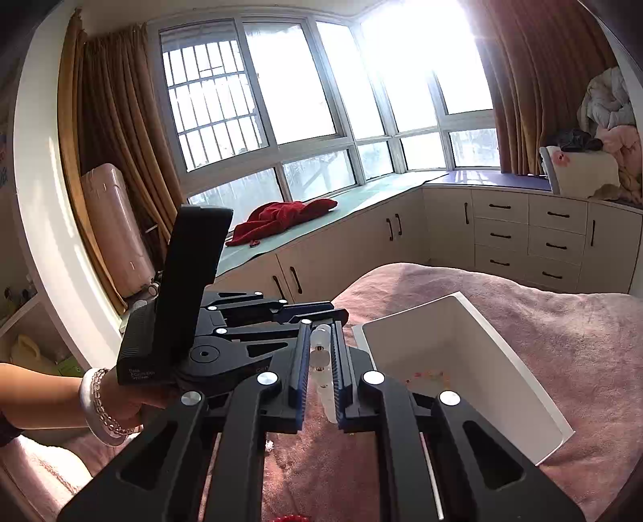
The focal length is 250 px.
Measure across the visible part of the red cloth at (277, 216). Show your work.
Physical span ≈ 55.6 cm
Edges: (233, 232), (328, 198)
Apparent span = √((328 − 233)² + (232 − 198)²) = 101 px
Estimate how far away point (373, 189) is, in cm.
160.8
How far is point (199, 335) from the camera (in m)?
0.137
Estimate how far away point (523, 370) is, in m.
0.191
